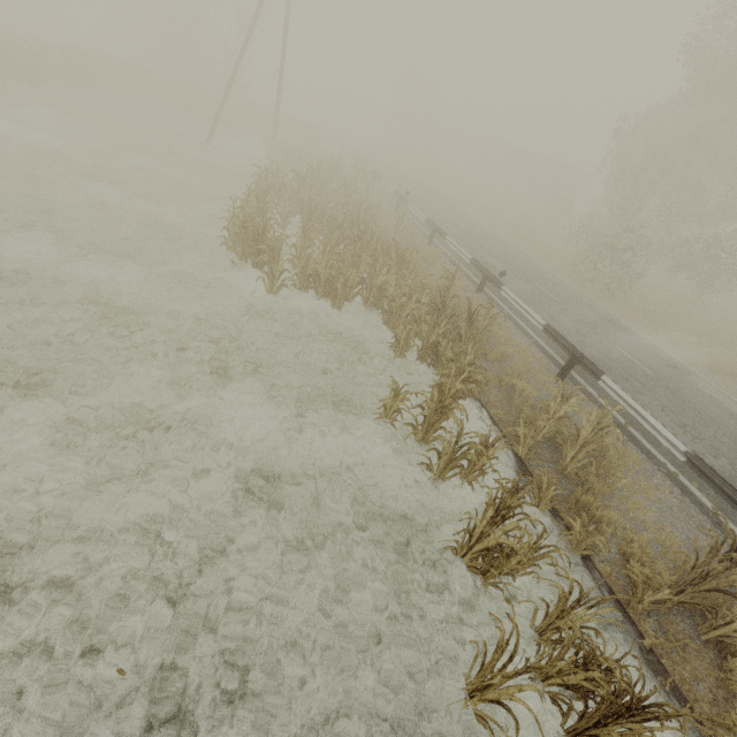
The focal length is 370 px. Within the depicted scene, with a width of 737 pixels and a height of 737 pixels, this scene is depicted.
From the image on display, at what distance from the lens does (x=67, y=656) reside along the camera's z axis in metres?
3.75

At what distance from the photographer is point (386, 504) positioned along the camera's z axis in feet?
20.6

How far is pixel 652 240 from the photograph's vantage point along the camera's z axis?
1900 centimetres

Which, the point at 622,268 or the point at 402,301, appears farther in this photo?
the point at 622,268

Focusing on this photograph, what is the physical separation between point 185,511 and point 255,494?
3.18 ft

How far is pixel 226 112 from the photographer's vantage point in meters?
32.5

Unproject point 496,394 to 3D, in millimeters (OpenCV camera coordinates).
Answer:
(3150, 636, 9039)

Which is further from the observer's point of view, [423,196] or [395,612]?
[423,196]

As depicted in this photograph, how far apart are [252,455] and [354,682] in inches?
136

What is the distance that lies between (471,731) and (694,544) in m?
5.60

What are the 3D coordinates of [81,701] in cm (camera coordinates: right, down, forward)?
(-276, 320, 354)

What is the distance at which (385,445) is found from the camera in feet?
24.1

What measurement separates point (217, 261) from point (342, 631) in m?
10.3

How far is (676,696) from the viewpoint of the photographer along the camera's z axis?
190 inches

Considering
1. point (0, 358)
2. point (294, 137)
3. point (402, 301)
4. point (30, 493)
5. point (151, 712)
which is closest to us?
point (151, 712)

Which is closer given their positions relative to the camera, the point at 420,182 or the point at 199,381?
the point at 199,381

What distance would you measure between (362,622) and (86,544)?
3590 millimetres

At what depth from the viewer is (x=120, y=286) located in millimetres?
8906

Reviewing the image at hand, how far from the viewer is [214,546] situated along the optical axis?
4.98 metres

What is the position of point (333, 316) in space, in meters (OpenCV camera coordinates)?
(-1.01, -1.51, 10.63)

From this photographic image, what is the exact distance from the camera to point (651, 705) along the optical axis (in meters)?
3.89

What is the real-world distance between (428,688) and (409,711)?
351 millimetres

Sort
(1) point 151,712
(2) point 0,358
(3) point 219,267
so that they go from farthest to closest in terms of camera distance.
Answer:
(3) point 219,267, (2) point 0,358, (1) point 151,712
